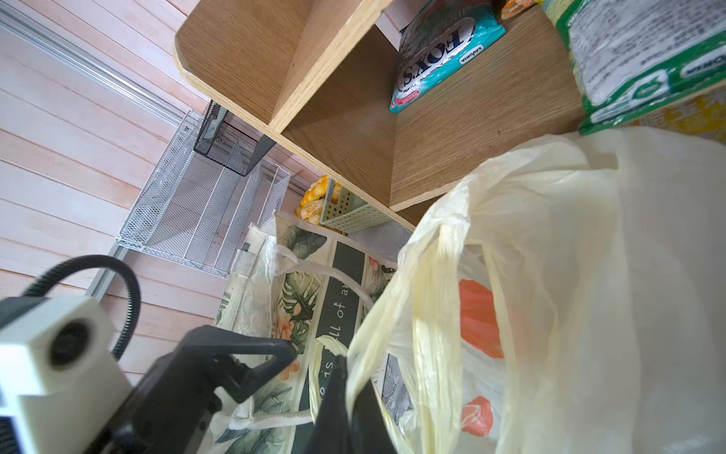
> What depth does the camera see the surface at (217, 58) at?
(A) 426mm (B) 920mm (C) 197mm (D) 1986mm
C
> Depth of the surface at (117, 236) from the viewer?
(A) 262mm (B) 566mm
B
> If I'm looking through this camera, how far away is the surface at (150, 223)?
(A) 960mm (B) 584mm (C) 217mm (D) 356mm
B
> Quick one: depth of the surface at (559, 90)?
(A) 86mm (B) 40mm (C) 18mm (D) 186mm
D
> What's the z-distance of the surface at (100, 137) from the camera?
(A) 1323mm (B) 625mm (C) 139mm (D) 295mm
B
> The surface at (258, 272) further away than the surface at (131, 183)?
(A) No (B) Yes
A
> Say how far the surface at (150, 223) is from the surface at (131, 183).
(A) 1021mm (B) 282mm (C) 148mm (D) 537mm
C
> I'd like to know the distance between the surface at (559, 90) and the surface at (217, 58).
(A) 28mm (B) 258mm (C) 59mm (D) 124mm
B
